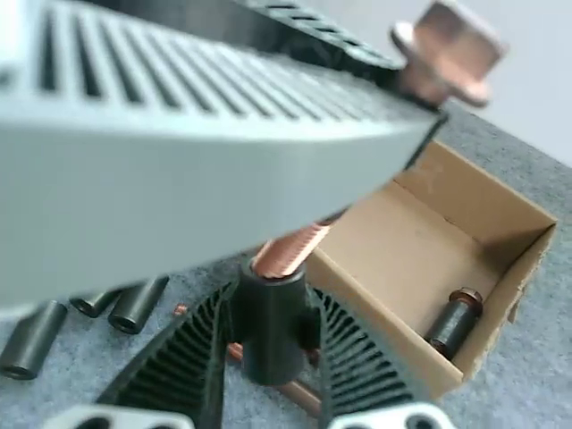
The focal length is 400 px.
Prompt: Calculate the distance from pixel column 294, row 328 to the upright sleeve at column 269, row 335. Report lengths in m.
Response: 0.007 meters.

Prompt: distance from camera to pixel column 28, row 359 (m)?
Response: 0.178 meters.

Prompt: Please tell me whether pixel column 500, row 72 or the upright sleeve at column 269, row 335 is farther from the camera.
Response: Pixel column 500, row 72.

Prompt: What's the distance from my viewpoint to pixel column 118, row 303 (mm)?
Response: 203 millimeters.

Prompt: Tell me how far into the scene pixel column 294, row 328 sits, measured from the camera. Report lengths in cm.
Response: 11.3 centimeters.

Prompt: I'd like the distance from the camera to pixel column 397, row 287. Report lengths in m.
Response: 0.259 meters.

